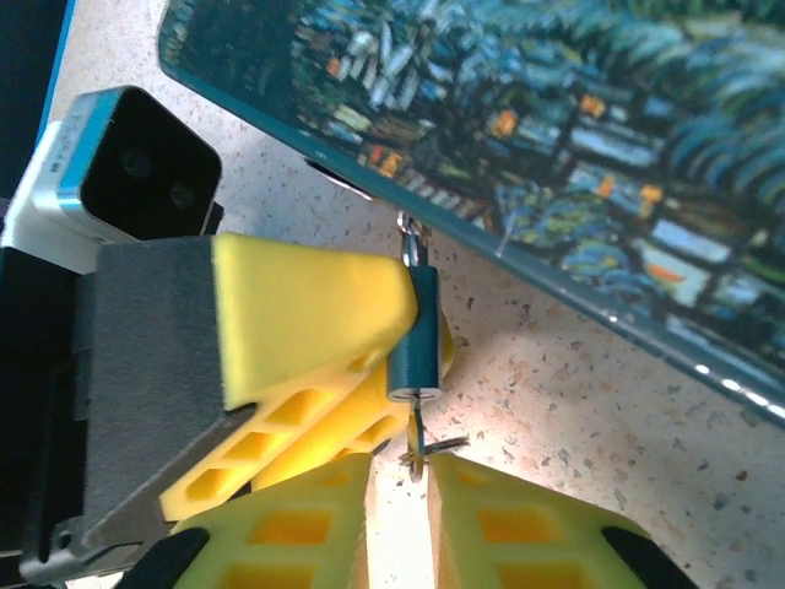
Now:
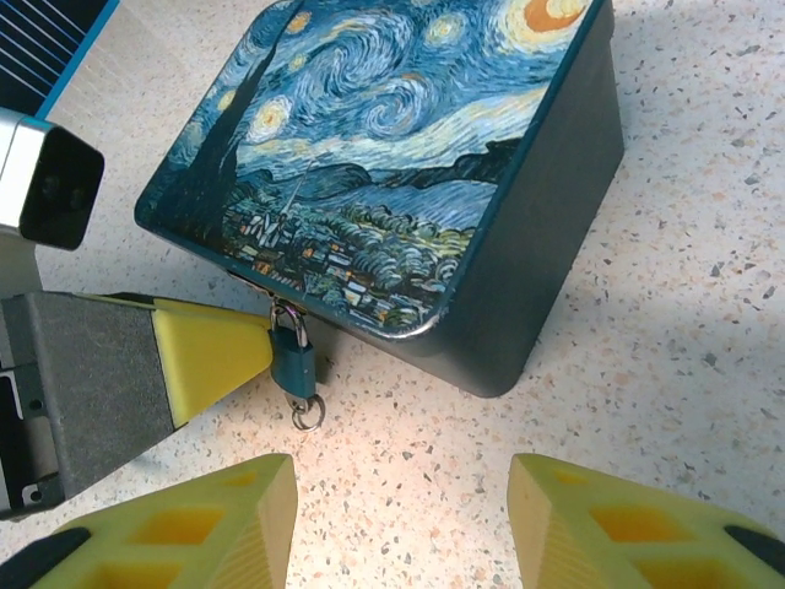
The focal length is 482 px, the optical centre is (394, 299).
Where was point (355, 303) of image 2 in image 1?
moved
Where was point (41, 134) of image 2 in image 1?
moved
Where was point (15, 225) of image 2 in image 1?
moved
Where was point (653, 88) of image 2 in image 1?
out of view
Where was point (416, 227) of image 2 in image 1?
out of view
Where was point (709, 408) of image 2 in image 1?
out of view
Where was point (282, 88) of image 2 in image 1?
out of view
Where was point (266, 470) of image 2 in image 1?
on the gripper
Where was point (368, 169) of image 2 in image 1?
out of view
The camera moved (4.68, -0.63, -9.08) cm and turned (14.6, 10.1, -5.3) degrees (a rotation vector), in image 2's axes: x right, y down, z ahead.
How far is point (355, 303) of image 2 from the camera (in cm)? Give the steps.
In image 1: it moved, so can't triangulate
Depth by eye ≈ 13.3 cm
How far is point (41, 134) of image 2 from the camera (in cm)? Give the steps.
In image 1: it moved, so can't triangulate
Depth by eye ≈ 16.5 cm
